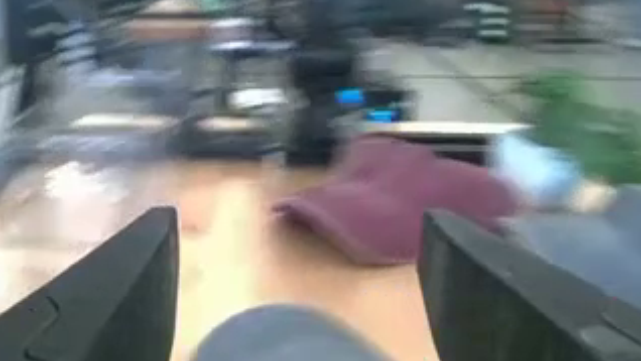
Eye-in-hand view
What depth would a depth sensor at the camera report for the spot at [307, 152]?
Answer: 78.0 centimetres.
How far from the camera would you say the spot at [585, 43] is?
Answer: 421.6 centimetres.
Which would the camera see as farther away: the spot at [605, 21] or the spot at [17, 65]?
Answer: The spot at [605, 21].
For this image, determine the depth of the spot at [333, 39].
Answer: 73.0 centimetres.
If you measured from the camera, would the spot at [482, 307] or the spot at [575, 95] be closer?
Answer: The spot at [482, 307].
